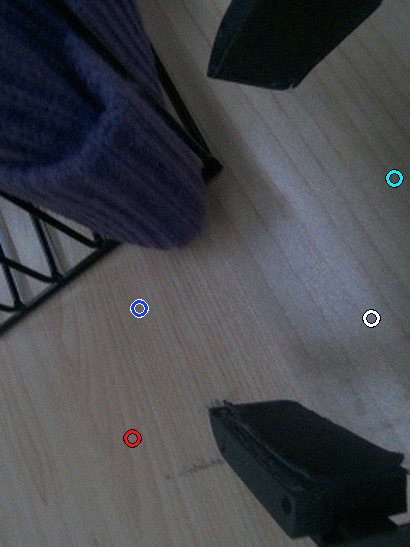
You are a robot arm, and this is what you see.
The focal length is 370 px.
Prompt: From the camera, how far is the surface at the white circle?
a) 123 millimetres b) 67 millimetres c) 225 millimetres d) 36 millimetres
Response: a) 123 millimetres

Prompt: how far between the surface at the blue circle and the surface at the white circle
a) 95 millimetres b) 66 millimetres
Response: a) 95 millimetres

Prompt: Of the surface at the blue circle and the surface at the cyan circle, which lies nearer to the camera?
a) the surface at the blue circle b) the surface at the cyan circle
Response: b) the surface at the cyan circle

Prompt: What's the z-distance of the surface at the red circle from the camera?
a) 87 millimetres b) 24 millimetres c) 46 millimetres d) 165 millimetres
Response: d) 165 millimetres

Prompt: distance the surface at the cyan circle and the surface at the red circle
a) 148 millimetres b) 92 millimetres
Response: a) 148 millimetres

